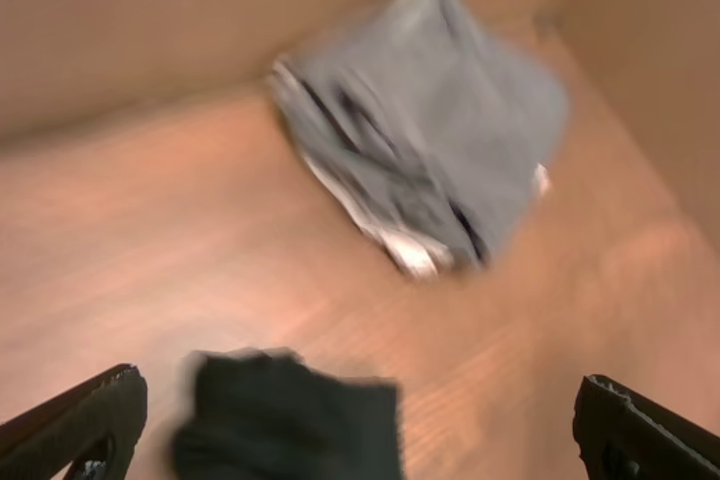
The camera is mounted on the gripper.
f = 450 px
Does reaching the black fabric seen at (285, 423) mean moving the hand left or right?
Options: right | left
left
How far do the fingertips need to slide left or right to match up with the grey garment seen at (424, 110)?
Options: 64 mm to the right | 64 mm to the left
64 mm to the right
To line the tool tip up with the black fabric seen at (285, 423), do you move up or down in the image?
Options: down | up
down
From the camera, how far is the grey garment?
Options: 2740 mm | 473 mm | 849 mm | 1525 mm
473 mm
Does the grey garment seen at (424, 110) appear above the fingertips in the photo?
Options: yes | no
yes
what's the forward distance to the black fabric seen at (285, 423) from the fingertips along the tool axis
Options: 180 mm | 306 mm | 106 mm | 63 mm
180 mm
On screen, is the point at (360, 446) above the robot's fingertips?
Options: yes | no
no
